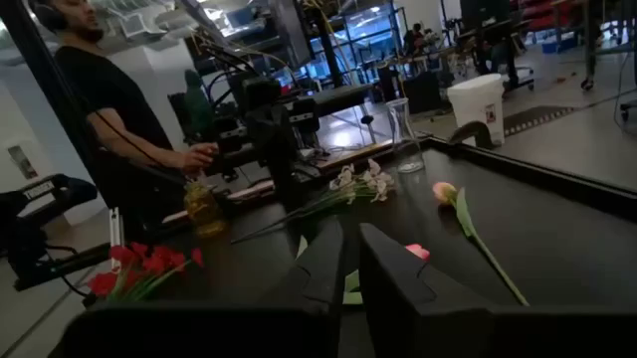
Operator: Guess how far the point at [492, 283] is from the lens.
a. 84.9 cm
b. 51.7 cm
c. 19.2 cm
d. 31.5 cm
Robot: d.
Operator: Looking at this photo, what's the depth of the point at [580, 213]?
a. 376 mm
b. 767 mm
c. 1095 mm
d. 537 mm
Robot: a.
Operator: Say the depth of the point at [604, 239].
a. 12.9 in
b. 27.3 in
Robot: a.
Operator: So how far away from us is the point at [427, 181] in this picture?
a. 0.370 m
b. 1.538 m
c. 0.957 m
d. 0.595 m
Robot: d.
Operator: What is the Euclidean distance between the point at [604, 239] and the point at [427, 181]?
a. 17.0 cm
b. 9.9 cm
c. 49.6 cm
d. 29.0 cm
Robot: d.
